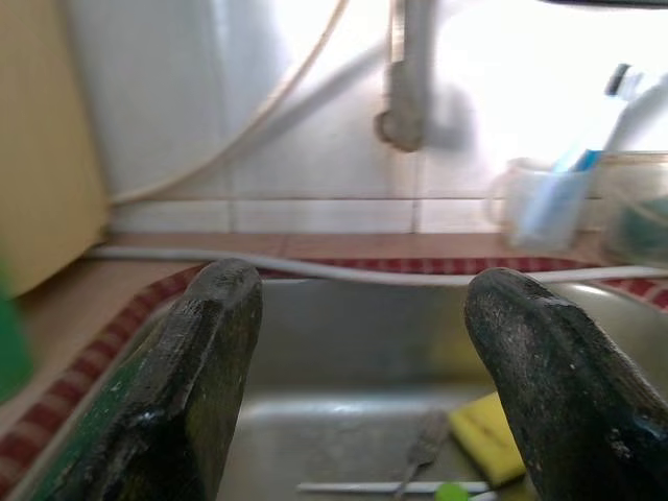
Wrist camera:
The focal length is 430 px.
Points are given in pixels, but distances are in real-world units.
- What's the distance between the point at column 256, row 64 and the point at column 545, row 187?
- About 277 mm apart.
- Need depth of the point at column 173, row 230 from the camera.
- It's about 437 mm away.
- Give the depth of the point at column 287, row 183 relative to the camera.
- Around 421 mm.
- What's the length of the vector from the point at column 287, row 183 to the point at column 360, row 254?
- approx 104 mm
- Check which of the point at column 635, row 189 and the point at column 235, row 89 is farther from the camera.
- The point at column 235, row 89, by depth.
